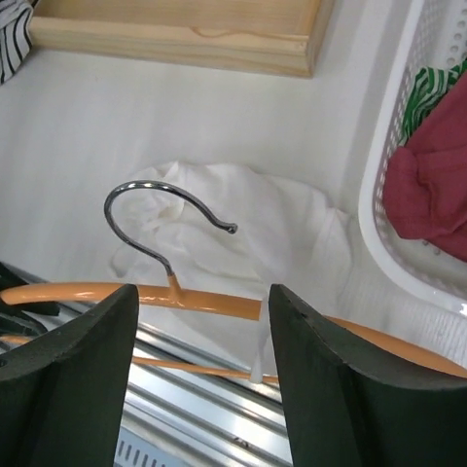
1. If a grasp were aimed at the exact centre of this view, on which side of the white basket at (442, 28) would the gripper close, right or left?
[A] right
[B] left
[B] left
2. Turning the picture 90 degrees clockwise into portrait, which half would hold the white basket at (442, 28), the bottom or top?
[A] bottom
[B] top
[A] bottom
